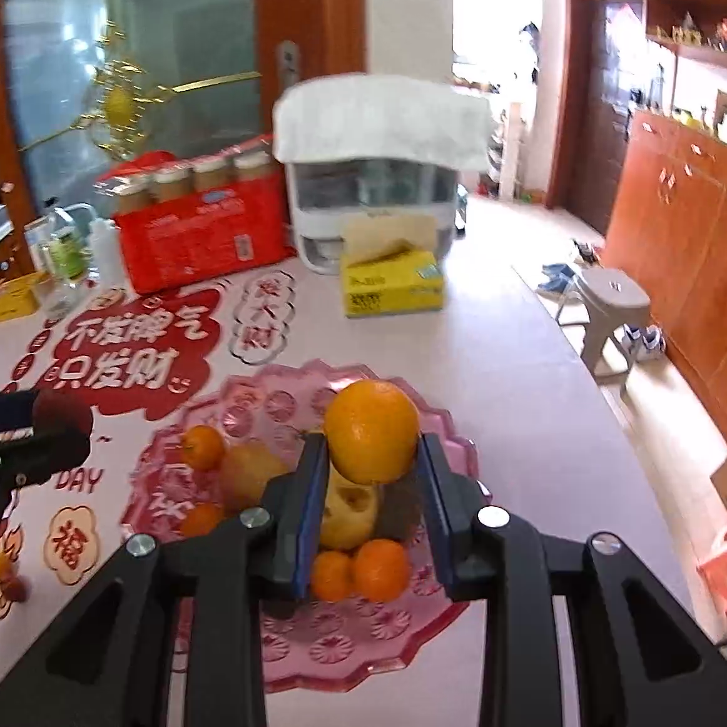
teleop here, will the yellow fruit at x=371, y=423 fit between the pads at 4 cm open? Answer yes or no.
yes
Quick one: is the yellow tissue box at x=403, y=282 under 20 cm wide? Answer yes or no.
yes
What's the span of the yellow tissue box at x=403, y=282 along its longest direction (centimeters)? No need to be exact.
about 13 cm
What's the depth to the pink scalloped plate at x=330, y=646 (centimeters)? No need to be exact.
about 19 cm
